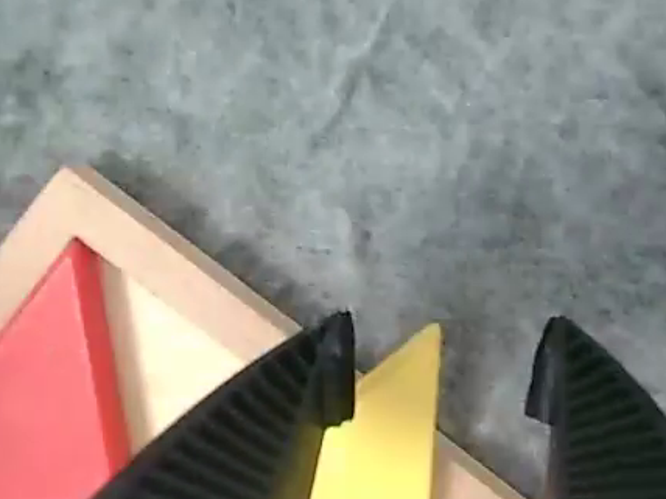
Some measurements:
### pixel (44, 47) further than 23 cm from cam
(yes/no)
no

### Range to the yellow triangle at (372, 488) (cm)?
14.2 cm

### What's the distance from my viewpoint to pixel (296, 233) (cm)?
14.2 cm

